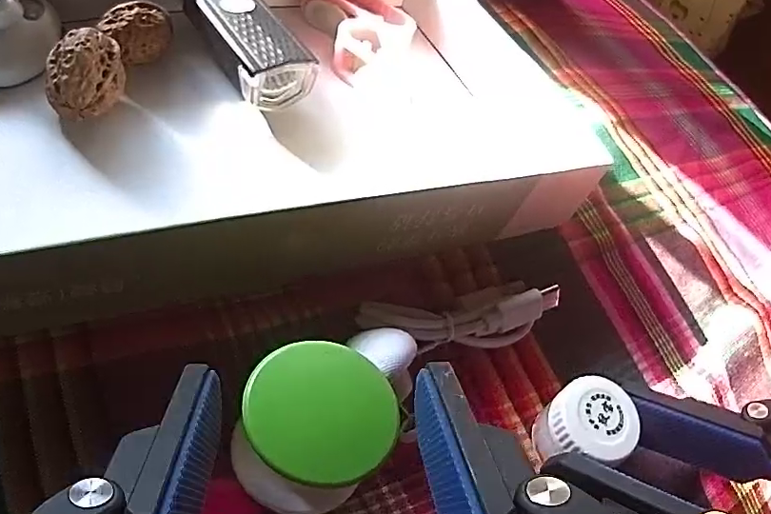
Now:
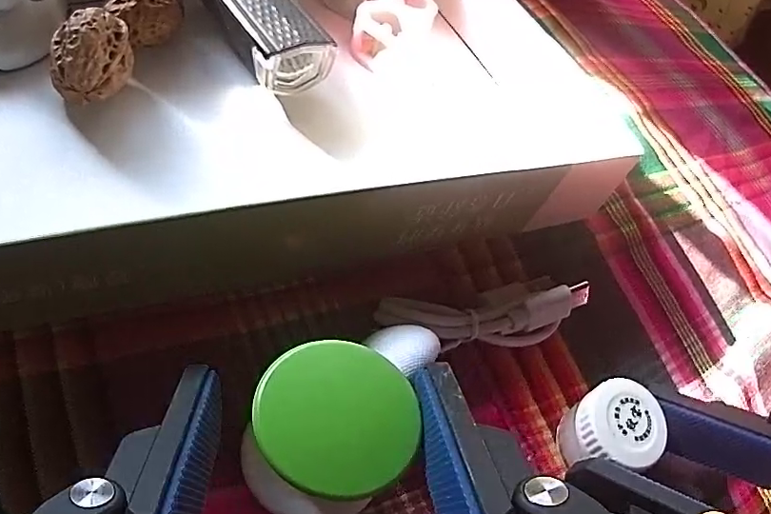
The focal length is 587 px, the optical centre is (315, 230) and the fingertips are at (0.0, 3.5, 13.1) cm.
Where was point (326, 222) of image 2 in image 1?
[311, 231]
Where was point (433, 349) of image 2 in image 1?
[410, 350]
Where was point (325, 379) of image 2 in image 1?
[309, 377]
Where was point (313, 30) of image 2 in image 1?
[296, 49]
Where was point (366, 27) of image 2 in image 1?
[347, 44]
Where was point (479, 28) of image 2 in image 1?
[456, 43]
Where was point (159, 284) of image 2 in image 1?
[153, 290]
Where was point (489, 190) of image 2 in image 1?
[464, 200]
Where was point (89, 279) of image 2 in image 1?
[87, 287]
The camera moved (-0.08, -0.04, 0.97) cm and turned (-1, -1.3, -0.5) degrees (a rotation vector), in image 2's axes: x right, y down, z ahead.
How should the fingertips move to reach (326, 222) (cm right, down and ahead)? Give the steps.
Same point in image 1: (311, 231)
Lens distortion: small
With the camera's turn undone = (311, 231) rotated by (1, 1.3, 0.5) degrees = (324, 221)
Shift in x = 324 - 326 = -2 px, too small to triangulate
Estimated depth ≈ 13.7 cm
Right of the camera = (x - centre x) · depth / focal length = (326 - 315) · 13.7 / 587 = 0.3 cm
Down from the camera = (y - centre y) · depth / focal length = (222 - 230) · 13.7 / 587 = -0.2 cm
From the fingertips = (right, down, depth) - fingertips = (0.3, -0.2, 13.7) - (0.0, 3.5, 13.1) = (0.3, -3.7, 0.6) cm
Between the fingers? no
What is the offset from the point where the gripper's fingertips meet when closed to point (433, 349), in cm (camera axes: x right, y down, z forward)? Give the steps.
Same point in image 1: (410, 350)
Lens distortion: small
With the camera's turn undone = (410, 350) rotated by (1, 1.3, 0.5) degrees = (422, 341)
Shift in x = 422 - 433 = -11 px
Pixels from centre = 422 - 315 = 107 px
Depth = (focal length · move right - pixels from centre · move ahead) / shift = (587 · (-0.08) - 107 · 0.97) / (-11) = (-46.96 - 103.79) / (-11) = -150.75 / (-11) = 13.7 cm
Right of the camera = (x - centre x) · depth / focal length = (433 - 315) · 13.7 / 587 = 2.8 cm
Down from the camera = (y - centre y) · depth / focal length = (349 - 230) · 13.7 / 587 = 2.8 cm
From the fingertips = (right, down, depth) - fingertips = (2.8, 2.8, 13.7) - (0.0, 3.5, 13.1) = (2.8, -0.7, 0.6) cm
Between the fingers? maybe
